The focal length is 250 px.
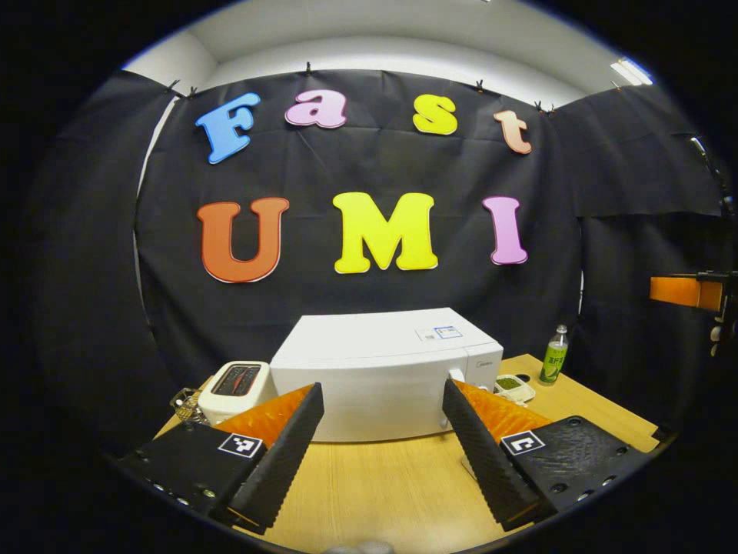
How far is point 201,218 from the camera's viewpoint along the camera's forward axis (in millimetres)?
624

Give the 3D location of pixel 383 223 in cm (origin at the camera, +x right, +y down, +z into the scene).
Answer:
(4.3, -19.2, 75.7)

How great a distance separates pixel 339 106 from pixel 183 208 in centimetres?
66.9

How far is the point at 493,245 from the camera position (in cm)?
78.9

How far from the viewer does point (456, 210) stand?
788mm

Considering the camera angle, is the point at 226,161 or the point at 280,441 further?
the point at 226,161

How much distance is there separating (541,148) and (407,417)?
1222mm

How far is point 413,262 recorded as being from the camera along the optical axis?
2.553 ft

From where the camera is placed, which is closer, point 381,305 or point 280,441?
point 280,441

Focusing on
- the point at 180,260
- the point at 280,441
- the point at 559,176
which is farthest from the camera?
the point at 559,176

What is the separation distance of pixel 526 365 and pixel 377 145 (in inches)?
38.26

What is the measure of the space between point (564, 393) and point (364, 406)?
543mm

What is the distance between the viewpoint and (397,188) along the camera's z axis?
2.493ft

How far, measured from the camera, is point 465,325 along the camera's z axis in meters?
0.471

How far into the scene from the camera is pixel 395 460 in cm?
33.6

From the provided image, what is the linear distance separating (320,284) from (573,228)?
103.1 centimetres

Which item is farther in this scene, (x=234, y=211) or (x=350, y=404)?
(x=234, y=211)

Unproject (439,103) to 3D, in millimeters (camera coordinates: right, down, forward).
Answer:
(267, -806, 732)

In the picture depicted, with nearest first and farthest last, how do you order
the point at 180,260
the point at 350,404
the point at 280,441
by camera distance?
1. the point at 280,441
2. the point at 350,404
3. the point at 180,260

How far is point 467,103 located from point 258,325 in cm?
127.5

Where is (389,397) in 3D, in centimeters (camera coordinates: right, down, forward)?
(3.0, 22.3, 35.6)

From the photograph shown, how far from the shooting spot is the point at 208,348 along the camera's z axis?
64.8 centimetres

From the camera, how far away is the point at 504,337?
2.652 ft
